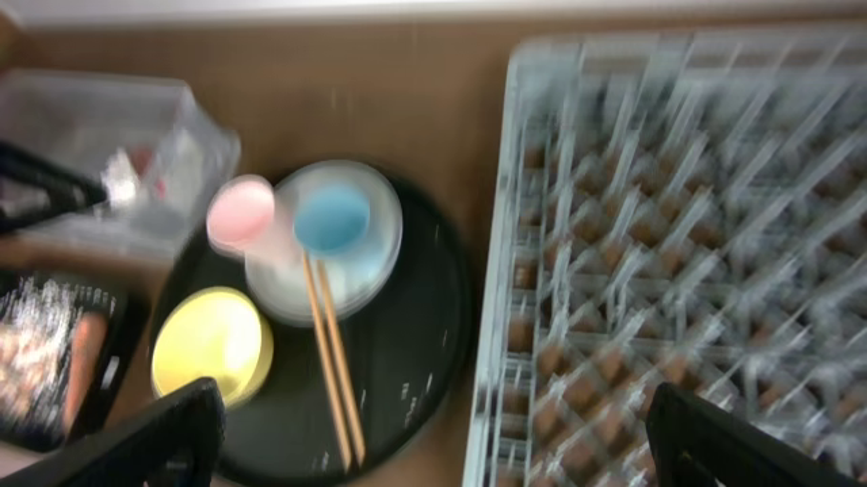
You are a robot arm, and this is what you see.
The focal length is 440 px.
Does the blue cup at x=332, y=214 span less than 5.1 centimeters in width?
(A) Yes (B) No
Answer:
B
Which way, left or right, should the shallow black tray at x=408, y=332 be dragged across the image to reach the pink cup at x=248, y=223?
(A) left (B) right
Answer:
A
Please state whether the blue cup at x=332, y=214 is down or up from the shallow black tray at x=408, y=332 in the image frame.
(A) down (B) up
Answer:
B
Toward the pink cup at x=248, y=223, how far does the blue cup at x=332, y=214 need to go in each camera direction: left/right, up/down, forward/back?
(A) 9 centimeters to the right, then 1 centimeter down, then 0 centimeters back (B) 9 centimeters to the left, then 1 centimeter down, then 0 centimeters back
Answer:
B
